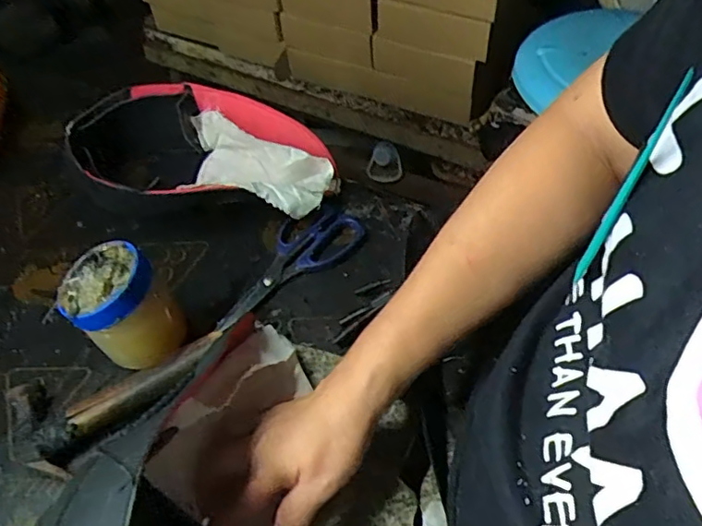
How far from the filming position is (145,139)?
67.3cm

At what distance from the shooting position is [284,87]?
1.27m

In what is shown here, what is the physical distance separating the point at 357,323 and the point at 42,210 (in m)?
0.41

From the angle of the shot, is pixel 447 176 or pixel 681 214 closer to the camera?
pixel 681 214

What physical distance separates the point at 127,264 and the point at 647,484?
387 millimetres

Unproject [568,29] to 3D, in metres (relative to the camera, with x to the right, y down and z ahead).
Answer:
(0.320, -0.344, 0.829)

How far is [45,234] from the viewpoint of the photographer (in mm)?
632

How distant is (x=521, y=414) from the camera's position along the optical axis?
0.27 meters

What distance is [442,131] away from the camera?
110.4 centimetres

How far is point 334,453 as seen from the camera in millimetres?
345

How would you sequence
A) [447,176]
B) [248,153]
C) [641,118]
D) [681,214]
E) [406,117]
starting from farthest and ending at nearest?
1. [447,176]
2. [406,117]
3. [248,153]
4. [641,118]
5. [681,214]

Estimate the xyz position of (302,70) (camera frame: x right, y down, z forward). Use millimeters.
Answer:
(-102, -406, 1190)

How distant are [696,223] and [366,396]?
0.21m

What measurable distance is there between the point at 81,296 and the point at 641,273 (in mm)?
387

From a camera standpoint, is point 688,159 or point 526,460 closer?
point 688,159

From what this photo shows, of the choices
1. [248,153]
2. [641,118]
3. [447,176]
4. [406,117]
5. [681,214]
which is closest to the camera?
[681,214]

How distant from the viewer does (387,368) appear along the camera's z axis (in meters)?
0.34

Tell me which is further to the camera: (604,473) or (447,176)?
(447,176)

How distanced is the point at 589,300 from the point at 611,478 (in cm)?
10.0

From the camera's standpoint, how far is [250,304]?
0.53m

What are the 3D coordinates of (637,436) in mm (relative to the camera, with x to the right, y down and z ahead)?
(95, 58, 188)

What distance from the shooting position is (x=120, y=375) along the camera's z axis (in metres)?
0.50

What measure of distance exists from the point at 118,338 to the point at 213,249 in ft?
0.52
